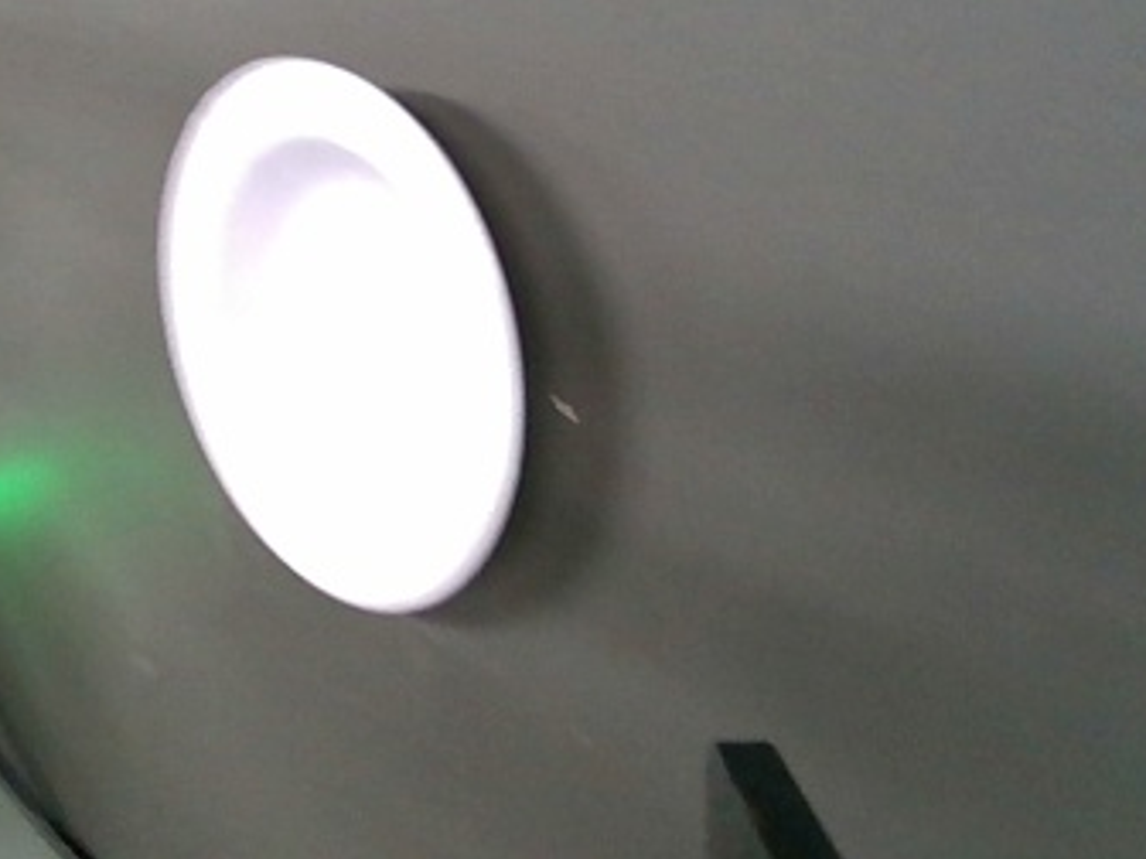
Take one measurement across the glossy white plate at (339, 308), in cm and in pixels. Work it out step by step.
Physical size ~ 21.7 cm
Edges: (253, 66), (432, 603)
Size in pixels = sqrt((432 - 253)**2 + (603 - 66)**2) = 566 px
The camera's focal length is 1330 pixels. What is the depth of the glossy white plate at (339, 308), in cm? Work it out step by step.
Distance from the camera = focal length * physical size / size in pixels = 1330 * 21.7 / 566 = 51.0 cm
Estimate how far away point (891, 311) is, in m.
0.36
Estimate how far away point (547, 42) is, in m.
0.44
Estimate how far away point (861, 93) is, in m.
0.36
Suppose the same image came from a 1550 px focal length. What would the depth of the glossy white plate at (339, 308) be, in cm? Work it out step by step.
Distance from the camera = focal length * physical size / size in pixels = 1550 * 21.7 / 566 = 59.4 cm
